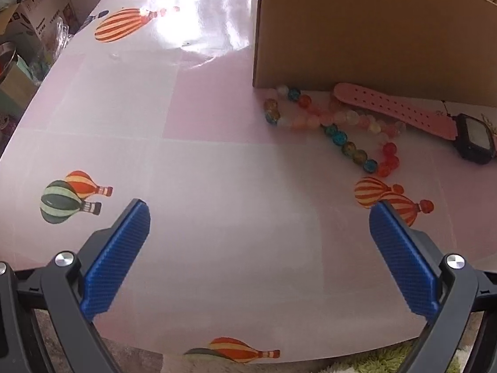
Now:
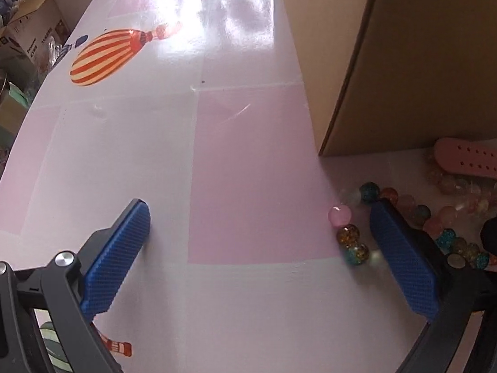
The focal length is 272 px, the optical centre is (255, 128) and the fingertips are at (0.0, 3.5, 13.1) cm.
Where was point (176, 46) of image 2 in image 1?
[173, 22]
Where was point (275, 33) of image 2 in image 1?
[250, 16]
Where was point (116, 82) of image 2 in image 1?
[129, 40]
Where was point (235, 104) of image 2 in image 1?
[208, 56]
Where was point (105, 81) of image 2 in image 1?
[121, 40]
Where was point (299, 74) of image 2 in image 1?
[252, 39]
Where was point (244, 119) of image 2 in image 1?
[212, 64]
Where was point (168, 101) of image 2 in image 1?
[164, 53]
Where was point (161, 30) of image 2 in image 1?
[163, 11]
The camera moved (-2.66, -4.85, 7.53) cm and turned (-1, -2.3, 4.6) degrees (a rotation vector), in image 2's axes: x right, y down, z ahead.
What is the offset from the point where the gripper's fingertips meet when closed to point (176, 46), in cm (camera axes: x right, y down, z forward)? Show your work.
Match in image 1: (173, 22)
Lens distortion: too large to triangulate
Estimated depth ≈ 17.8 cm
Right of the camera ≈ -5.5 cm
Down from the camera ≈ -5.7 cm
Offset = (right, down, depth) - fingertips = (-5.5, -5.7, 17.8) - (0.0, 3.5, 13.1) = (-5.5, -9.2, 4.7) cm
Between the fingers? no
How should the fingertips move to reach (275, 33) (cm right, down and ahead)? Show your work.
Match in image 1: (250, 16)
Lens distortion: too large to triangulate
Estimated depth ≈ 18.1 cm
Right of the camera ≈ 1.4 cm
Down from the camera ≈ -6.6 cm
Offset = (right, down, depth) - fingertips = (1.4, -6.6, 18.1) - (0.0, 3.5, 13.1) = (1.4, -10.1, 5.0) cm
Between the fingers? no
